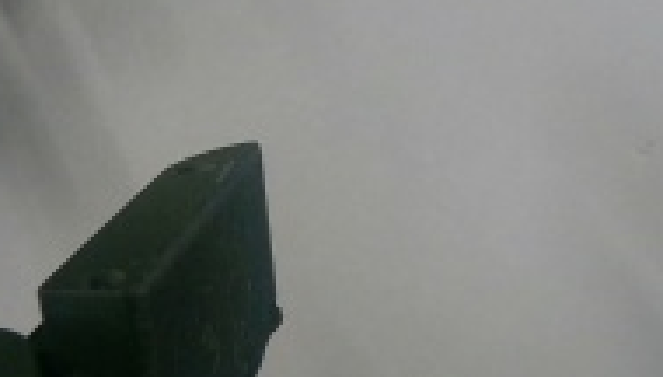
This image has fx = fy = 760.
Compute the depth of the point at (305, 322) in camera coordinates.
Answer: about 0.198 m
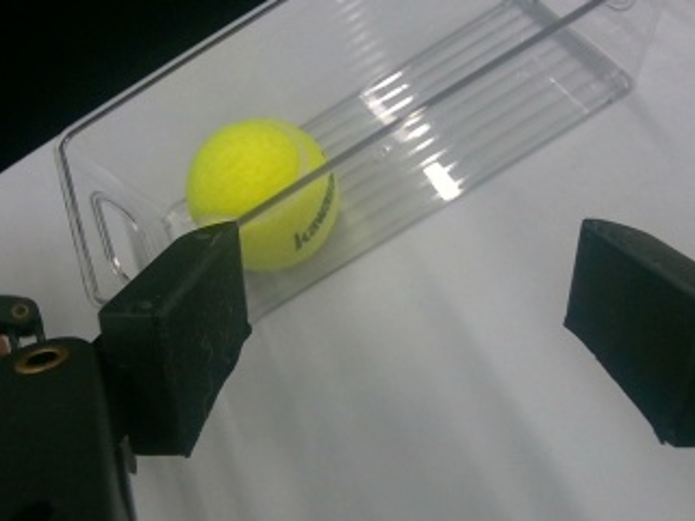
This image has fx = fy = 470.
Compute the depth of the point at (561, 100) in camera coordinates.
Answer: about 0.232 m
